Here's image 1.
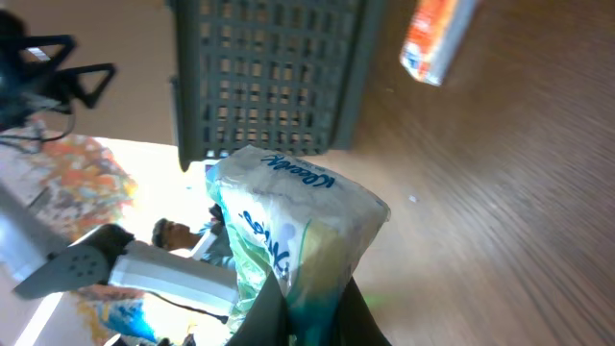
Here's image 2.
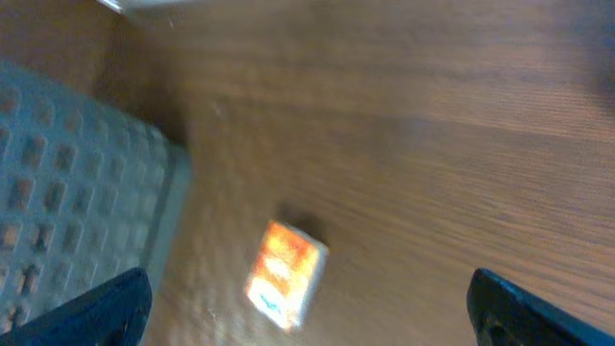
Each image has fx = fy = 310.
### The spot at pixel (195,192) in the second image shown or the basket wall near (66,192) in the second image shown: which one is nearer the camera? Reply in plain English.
The basket wall near (66,192) in the second image shown is nearer.

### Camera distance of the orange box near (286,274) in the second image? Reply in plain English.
I'd say 262 mm.

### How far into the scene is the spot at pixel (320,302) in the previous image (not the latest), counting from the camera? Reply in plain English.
Roughly 73 mm.

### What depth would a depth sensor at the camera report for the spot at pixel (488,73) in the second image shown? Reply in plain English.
I'd say 232 mm.

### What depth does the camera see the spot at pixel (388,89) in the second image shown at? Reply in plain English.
It's about 273 mm away.

